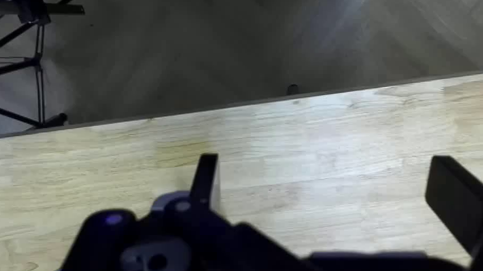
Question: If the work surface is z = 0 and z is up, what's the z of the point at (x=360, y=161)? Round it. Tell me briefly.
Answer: Relative to the work surface, the height of the point at (x=360, y=161) is 0cm.

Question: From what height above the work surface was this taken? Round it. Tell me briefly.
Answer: The camera is 58cm above the work surface.

